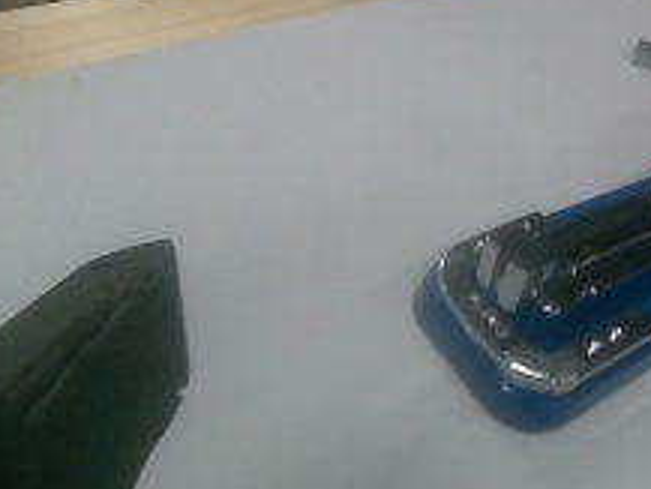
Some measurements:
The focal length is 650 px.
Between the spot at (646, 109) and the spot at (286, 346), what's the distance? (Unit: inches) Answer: 7.7 inches.
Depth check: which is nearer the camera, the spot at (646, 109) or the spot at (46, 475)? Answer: The spot at (46, 475).
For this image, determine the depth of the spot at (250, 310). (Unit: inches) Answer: 7.6 inches.
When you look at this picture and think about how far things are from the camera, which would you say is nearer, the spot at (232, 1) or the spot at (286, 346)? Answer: The spot at (286, 346).
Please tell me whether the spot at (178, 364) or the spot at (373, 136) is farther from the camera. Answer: The spot at (373, 136).
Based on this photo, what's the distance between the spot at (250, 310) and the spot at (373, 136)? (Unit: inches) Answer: 3.6 inches.
